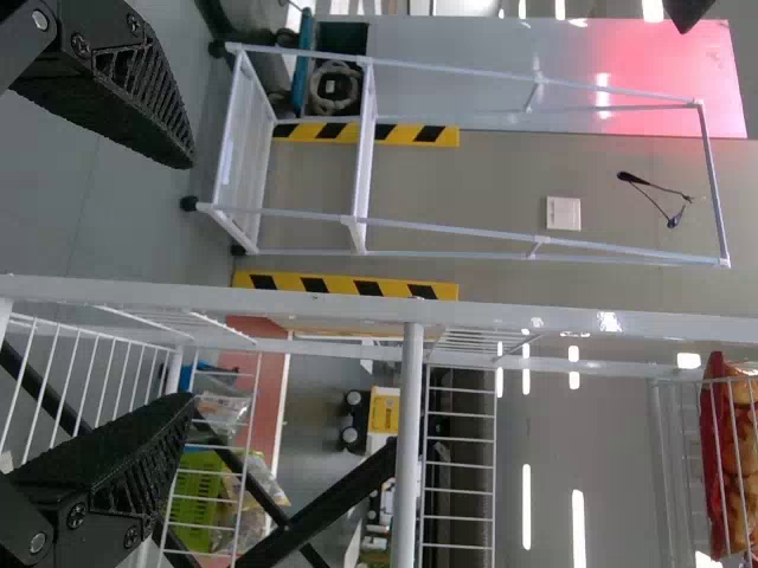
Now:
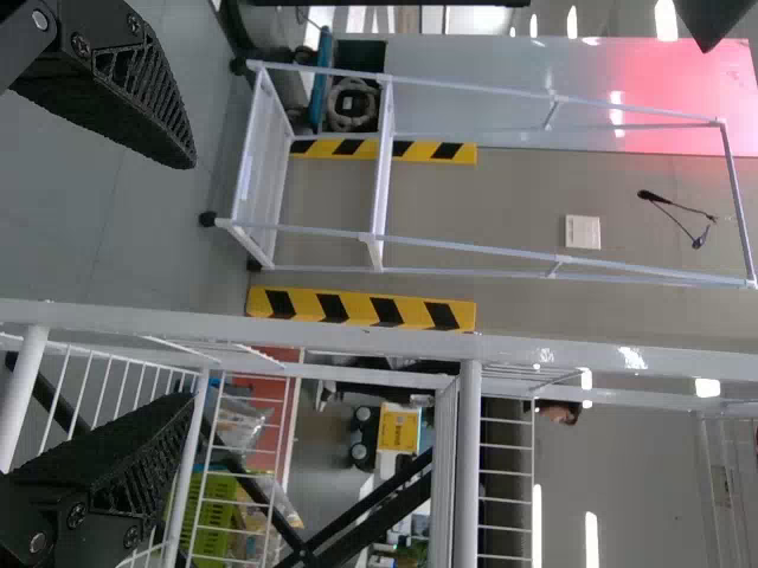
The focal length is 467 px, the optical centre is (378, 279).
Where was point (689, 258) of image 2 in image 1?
[666, 238]
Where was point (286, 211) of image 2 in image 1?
[269, 195]
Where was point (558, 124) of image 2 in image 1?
[539, 106]
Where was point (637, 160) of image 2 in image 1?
[617, 141]
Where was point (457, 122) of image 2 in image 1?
[440, 104]
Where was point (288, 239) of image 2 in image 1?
[271, 223]
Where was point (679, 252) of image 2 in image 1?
[656, 232]
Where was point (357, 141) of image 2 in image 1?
[339, 125]
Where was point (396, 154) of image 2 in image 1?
[378, 137]
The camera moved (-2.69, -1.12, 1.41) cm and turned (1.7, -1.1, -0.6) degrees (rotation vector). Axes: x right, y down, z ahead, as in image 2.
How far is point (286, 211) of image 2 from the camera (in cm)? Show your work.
Same point in image 1: (269, 195)
Lens distortion: small
Without the rotation = (269, 195) rotated by (-1.7, 1.1, 0.6) degrees = (280, 208)
Shift in x = 280 - 286 = -6 px, too small to triangulate
Estimated depth ≈ 178.0 cm
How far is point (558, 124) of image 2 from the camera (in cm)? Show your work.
Same point in image 1: (539, 106)
Lens distortion: small
Without the rotation = (539, 106) rotated by (-1.7, 1.1, 0.6) degrees = (549, 122)
Shift in x = 549 - 558 = -9 px, too small to triangulate
Estimated depth ≈ 180.9 cm
